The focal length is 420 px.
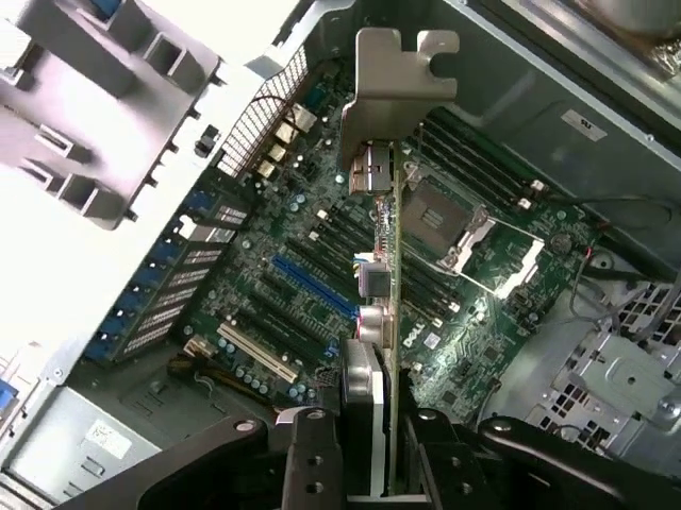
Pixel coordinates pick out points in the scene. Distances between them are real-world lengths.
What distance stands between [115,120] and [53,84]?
7.0 cm

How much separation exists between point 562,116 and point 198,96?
0.325m

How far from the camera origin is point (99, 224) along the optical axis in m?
0.414

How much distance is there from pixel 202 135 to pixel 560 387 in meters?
0.399

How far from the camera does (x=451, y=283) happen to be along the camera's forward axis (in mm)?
398

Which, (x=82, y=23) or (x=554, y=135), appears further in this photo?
(x=82, y=23)

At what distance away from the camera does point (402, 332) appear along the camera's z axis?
40.1cm

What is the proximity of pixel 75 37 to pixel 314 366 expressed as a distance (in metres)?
0.336

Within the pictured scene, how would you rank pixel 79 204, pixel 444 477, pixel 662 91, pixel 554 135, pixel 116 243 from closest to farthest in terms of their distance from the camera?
pixel 444 477
pixel 662 91
pixel 554 135
pixel 79 204
pixel 116 243

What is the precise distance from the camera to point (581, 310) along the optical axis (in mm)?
413

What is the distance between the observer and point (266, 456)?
96 mm

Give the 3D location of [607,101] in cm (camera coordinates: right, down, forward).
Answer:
(16.0, -9.5, 24.8)

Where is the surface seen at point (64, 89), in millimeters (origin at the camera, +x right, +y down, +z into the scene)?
(-271, -168, 408)

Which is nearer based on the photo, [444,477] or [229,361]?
[444,477]

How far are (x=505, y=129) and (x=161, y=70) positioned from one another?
319 mm

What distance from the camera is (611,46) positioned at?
0.806 feet

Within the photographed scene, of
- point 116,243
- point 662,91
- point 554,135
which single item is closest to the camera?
point 662,91

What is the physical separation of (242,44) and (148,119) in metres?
0.119

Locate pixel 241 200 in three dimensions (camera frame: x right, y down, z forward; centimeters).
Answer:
(-8.2, -5.0, 35.0)

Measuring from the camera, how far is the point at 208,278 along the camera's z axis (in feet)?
1.315

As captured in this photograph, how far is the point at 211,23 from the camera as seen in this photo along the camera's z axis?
0.411 m

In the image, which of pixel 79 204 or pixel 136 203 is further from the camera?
pixel 136 203

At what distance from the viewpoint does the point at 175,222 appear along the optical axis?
0.942 ft
